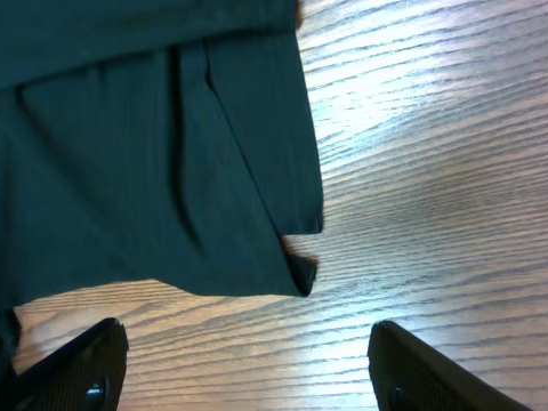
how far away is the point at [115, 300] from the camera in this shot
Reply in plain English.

About 29.6 centimetres.

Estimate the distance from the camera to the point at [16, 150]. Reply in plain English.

About 28.5 centimetres.

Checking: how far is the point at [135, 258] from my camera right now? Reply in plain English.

I'd say 26.3 centimetres.

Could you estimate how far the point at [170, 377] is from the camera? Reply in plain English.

Maybe 29.5 centimetres.

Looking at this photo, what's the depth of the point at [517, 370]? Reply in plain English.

Around 21.6 centimetres.

